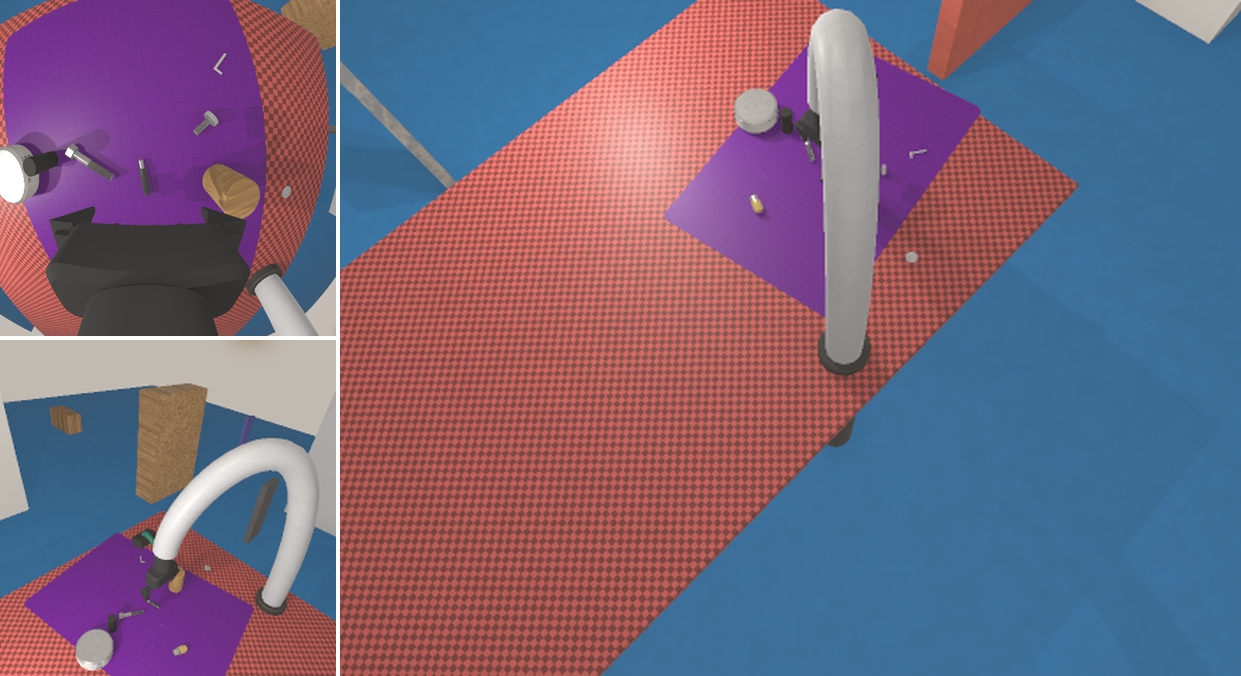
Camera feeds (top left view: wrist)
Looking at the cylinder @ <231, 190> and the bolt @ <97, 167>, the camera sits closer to the cylinder.
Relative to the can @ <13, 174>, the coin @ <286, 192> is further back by 8.0 cm.
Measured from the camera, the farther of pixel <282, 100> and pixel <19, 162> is pixel <282, 100>.
